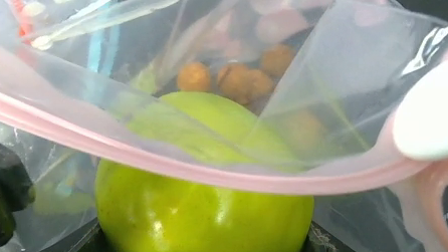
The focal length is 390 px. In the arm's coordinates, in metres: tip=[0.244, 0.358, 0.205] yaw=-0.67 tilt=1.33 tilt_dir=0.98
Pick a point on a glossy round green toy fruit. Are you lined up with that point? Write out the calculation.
Glossy round green toy fruit: pixel (204, 236)
Where the gripper would land if lowered straight down: (203, 231)
Offset right in the image ≈ 0.013 m
Offset up in the image ≈ -0.014 m
Image right, in the arm's axes = (cos(yaw), sin(yaw)) = (cos(-0.67), sin(-0.67)) = (0.784, -0.621)
Image up, in the arm's axes = (-sin(yaw), cos(yaw)) = (0.621, 0.784)
Move = offset right × image right + offset up × image up = 0.013 × (0.784, -0.621) + (-0.014) × (0.621, 0.784) = (0.001, -0.019) m
Goal = tip + move = (0.244, 0.358) + (0.001, -0.019) = (0.245, 0.339) m
Distance to move = √(0.001² + (-0.019)²) = 0.019 m
Lined up (within 0.02 m)? 0.019 < 0.02, so yes
